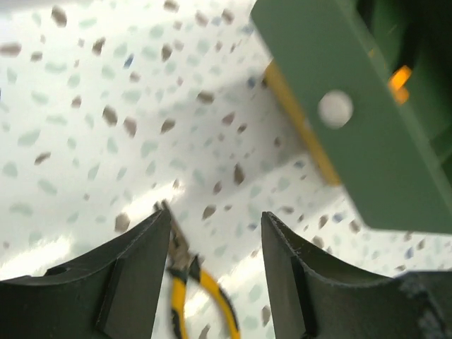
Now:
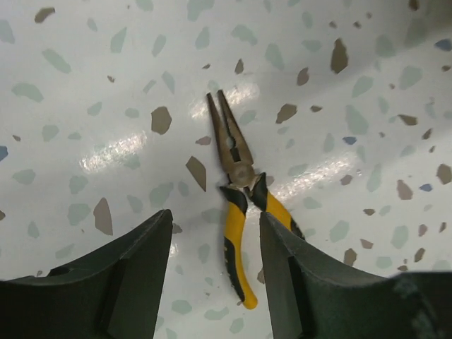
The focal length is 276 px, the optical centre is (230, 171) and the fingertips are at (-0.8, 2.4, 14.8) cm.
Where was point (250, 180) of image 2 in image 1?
[187, 260]
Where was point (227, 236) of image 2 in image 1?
[173, 305]
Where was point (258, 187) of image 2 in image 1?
[194, 264]
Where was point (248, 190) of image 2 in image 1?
[187, 267]
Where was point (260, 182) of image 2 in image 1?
[195, 261]
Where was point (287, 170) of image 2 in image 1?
[213, 251]
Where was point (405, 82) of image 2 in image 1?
[281, 187]
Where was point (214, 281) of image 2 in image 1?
out of view
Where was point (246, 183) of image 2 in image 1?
[185, 263]
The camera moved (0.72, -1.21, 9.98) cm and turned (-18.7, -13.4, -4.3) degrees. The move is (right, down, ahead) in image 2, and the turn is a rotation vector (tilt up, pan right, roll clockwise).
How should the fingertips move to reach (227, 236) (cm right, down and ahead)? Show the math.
Same point in image 1: (173, 305)
Lens distortion: small
Without the rotation = (173, 305) rotated by (18.7, 13.4, 4.3) degrees = (235, 202)
Disparity in y = 202 - 236 = -34 px
Pixels from centre = 202 - 171 = 31 px
Depth = (focal length × move down - pixels from centre × move ahead) / disparity = (276 × (-1.21) - 31 × 9.98) / (-34) = (-333.96 - 309.38) / (-34) = -643.34 / (-34) = 18.9 cm
Right of the camera = (x - centre x) × depth / focal length = (227 - 230) × 18.9 / 276 = -0.2 cm
Down from the camera = (y - centre y) × depth / focal length = (236 - 171) × 18.9 / 276 = 4.5 cm
From the fingertips = (right, down, depth) - fingertips = (-0.2, 4.5, 18.9) - (-0.8, 2.4, 14.8) = (0.6, 2.1, 4.1) cm
Would the fingertips close on that exact spot? no
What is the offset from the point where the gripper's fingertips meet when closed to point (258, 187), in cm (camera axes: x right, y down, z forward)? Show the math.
Same point in image 1: (194, 264)
Lens distortion: small
Without the rotation = (194, 264) rotated by (18.7, 13.4, 4.3) degrees = (256, 170)
Disparity in y = 170 - 187 = -17 px
Pixels from centre = 170 - 171 = -1 px
Depth = (focal length × move down - pixels from centre × move ahead) / disparity = (276 × (-1.21) - (-1) × 9.98) / (-17) = (-333.96 - (-9.98)) / (-17) = -323.98 / (-17) = 19.1 cm
Right of the camera = (x - centre x) × depth / focal length = (258 - 230) × 19.1 / 276 = 1.9 cm
Down from the camera = (y - centre y) × depth / focal length = (187 - 171) × 19.1 / 276 = 1.1 cm
From the fingertips = (right, down, depth) - fingertips = (1.9, 1.1, 19.1) - (-0.8, 2.4, 14.8) = (2.7, -1.3, 4.3) cm
Would the fingertips close on that exact spot? no
